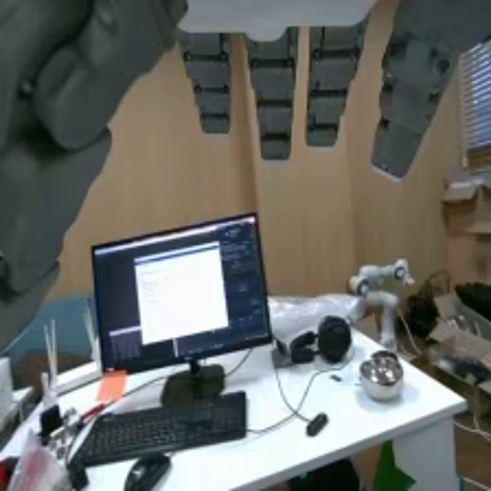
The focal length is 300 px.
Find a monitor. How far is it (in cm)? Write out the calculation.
Position in the image: (193, 294)
Edge pixels: (97, 308), (265, 287)
Size in pixels = √((265 − 97)² + (308 − 287)²) = 169 px
Physical size ≈ 53.7 cm
Distance from the camera = focal length × physical size ÷ size in pixels = 300 × 53.7 ÷ 169 = 95.3 cm
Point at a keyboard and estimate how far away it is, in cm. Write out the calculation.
Position in the image: (224, 417)
Edge pixels: (83, 443), (243, 413)
Size in pixels = √((243 − 83)² + (443 − 413)²) = 163 px
Physical size ≈ 42.7 cm
Distance from the camera = focal length × physical size ÷ size in pixels = 300 × 42.7 ÷ 163 = 78.6 cm
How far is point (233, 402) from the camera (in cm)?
84.9
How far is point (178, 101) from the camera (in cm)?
260.4
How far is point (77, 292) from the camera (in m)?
2.477
